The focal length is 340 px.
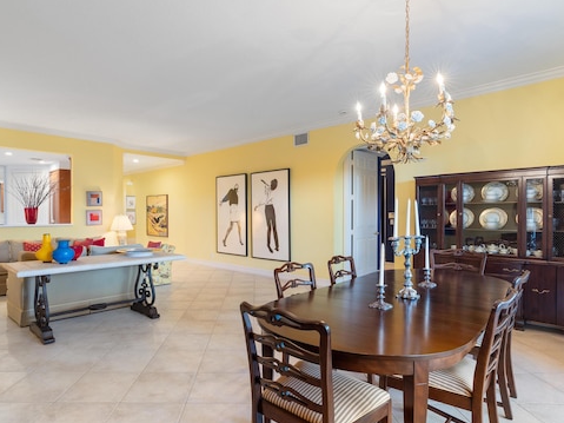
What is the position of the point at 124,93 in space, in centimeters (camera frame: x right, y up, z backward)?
(-200, 148, -419)

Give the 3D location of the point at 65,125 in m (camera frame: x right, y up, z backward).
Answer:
(-3.68, 1.45, -5.53)

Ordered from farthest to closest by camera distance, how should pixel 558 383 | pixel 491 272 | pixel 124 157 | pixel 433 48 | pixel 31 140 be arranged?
pixel 124 157 > pixel 31 140 > pixel 491 272 > pixel 433 48 > pixel 558 383

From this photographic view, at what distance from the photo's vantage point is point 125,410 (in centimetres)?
213

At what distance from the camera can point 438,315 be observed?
1.85 metres

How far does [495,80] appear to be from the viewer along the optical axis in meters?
4.13

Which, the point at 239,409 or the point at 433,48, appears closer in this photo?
the point at 239,409

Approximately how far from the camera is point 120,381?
2494 millimetres

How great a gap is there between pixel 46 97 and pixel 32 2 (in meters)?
2.23

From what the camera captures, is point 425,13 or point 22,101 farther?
point 22,101

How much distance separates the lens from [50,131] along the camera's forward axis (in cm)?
575

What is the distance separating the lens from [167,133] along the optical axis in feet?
20.5

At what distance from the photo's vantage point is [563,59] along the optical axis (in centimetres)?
364

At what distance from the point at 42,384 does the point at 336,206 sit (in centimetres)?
449

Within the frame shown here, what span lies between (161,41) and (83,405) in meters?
2.93

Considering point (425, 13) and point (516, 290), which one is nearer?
point (516, 290)

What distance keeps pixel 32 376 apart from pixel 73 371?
29 centimetres

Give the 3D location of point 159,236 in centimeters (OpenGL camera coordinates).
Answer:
(-346, -70, -930)

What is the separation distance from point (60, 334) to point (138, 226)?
6.92 m

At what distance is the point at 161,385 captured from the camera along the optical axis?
2.45m

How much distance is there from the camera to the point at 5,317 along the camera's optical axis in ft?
12.6

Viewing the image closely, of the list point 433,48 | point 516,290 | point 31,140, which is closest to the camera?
point 516,290

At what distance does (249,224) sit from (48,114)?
154 inches
